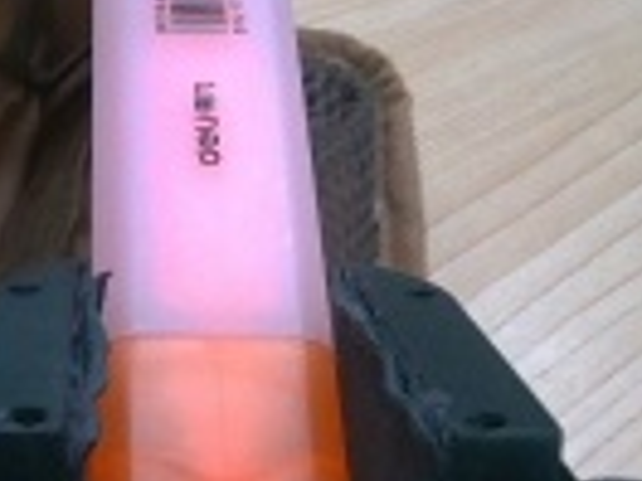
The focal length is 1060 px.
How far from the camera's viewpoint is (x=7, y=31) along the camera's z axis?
24.5cm

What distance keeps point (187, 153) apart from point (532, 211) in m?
0.17

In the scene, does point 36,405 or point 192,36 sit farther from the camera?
point 192,36

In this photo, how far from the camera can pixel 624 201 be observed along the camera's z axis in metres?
0.28

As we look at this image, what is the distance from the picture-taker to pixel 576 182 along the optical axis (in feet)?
0.94

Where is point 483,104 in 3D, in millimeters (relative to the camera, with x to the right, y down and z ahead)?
(42, -36, 303)

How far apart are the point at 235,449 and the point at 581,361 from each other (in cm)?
15.7

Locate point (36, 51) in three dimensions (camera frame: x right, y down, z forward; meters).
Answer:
(-0.067, -0.045, 0.249)

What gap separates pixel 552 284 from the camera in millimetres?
258

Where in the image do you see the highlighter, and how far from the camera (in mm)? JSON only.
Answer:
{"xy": [216, 274], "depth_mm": 110}

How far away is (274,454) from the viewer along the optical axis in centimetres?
9.9

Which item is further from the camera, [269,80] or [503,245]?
[503,245]

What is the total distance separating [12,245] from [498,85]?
149 mm

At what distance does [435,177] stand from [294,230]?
0.538ft

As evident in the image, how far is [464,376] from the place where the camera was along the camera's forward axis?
0.09 m

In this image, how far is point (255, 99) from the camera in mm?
131

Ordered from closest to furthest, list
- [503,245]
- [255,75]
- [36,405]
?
[36,405]
[255,75]
[503,245]

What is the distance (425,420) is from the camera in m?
0.09
